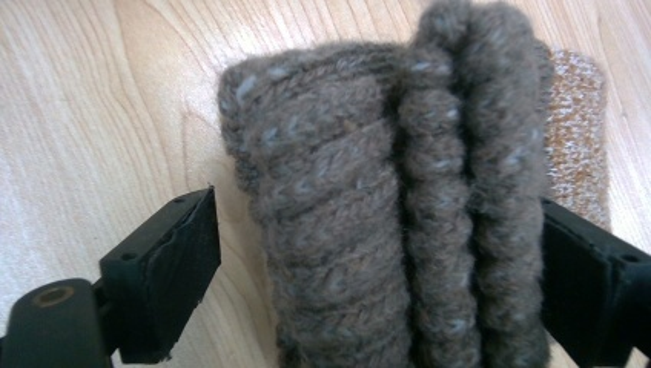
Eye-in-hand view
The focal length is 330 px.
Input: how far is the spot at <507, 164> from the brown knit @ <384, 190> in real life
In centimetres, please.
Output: I'd say 2.3 centimetres.
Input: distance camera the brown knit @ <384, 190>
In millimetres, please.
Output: It's 65 millimetres away.
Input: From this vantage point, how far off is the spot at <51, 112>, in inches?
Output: Approximately 4.4 inches.
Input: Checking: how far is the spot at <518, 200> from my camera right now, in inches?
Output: That's 2.4 inches.
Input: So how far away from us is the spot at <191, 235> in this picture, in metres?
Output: It's about 0.078 metres away.
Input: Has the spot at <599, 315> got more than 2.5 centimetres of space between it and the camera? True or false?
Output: true
